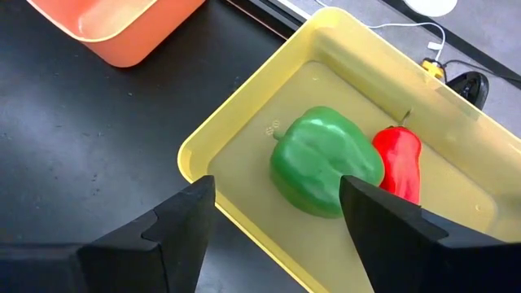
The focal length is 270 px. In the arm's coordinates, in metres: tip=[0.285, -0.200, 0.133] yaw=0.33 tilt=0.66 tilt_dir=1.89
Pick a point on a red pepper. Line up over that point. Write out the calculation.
Red pepper: at (396, 142)
Where the gripper would land: (269, 210)
Error right in the picture ~ 0.109 m
Error up in the picture ~ 0.055 m
Picture right, in the arm's axes = (cos(yaw), sin(yaw)) = (cos(0.33), sin(0.33)) = (0.946, 0.324)
Picture up, in the arm's axes = (-sin(yaw), cos(yaw)) = (-0.324, 0.946)
Move = error right * picture right + error up * picture up = 0.109 * (0.946, 0.324) + 0.055 * (-0.324, 0.946) = (0.085, 0.087) m
Goal = tip + move = (0.285, -0.200) + (0.085, 0.087) = (0.370, -0.113) m
Distance to move = sqrt(0.085**2 + 0.087**2) = 0.122 m
Lined up to begin with (within 0.02 m)? 0.122 >= 0.02, so no
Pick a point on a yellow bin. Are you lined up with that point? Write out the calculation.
Yellow bin: at (335, 68)
Where the gripper would land: (269, 210)
Error right in the picture ~ 0.068 m
Error up in the picture ~ 0.140 m
Picture right, in the arm's axes = (cos(yaw), sin(yaw)) = (cos(0.33), sin(0.33)) = (0.946, 0.324)
Picture up, in the arm's axes = (-sin(yaw), cos(yaw)) = (-0.324, 0.946)
Move = error right * picture right + error up * picture up = 0.068 * (0.946, 0.324) + 0.140 * (-0.324, 0.946) = (0.019, 0.154) m
Goal = tip + move = (0.285, -0.200) + (0.019, 0.154) = (0.304, -0.046) m
Distance to move = sqrt(0.019**2 + 0.154**2) = 0.155 m
Lined up (within 0.02 m)? 0.155 >= 0.02, so no
